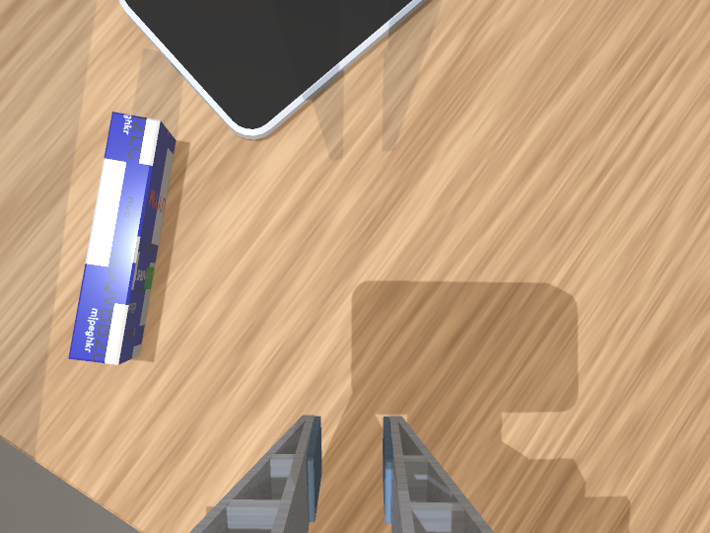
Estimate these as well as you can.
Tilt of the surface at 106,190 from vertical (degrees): 89 deg
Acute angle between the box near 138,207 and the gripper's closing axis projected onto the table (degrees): 82 deg
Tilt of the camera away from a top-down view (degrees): 8 deg
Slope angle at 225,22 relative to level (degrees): 0 deg
